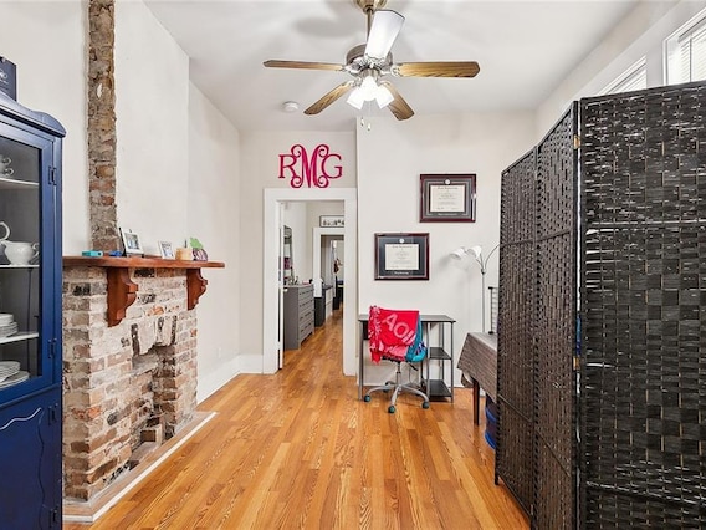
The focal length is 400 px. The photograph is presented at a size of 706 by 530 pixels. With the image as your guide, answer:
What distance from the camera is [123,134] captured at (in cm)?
237

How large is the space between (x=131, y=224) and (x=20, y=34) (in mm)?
1026

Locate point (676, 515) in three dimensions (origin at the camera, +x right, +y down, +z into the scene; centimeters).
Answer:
(113, 87, 142)

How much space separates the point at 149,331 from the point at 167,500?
993 mm

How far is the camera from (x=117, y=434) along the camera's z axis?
7.52ft

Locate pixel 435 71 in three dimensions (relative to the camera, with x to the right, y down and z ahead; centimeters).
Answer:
(51, -118, 248)

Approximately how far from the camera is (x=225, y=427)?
10.5ft

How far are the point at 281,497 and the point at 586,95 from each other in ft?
11.7

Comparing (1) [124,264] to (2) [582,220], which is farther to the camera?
(1) [124,264]

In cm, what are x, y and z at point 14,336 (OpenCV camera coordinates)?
(-130, 27, 155)

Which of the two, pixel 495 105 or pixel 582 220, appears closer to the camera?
pixel 582 220

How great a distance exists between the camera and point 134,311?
243cm

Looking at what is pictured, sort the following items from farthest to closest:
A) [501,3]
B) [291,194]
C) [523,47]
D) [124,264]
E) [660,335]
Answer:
1. [291,194]
2. [523,47]
3. [501,3]
4. [124,264]
5. [660,335]

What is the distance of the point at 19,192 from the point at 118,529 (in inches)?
63.3

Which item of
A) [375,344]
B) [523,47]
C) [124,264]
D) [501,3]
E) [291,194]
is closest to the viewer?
[124,264]

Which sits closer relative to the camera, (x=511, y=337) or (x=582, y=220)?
(x=582, y=220)

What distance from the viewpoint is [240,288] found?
4.86m

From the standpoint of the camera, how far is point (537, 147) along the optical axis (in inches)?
77.9

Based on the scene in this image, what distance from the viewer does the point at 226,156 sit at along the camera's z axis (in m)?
4.46

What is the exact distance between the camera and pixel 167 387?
116 inches

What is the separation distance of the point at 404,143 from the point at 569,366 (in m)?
3.29

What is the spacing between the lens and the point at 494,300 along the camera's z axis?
13.6ft

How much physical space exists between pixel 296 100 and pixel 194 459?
319cm
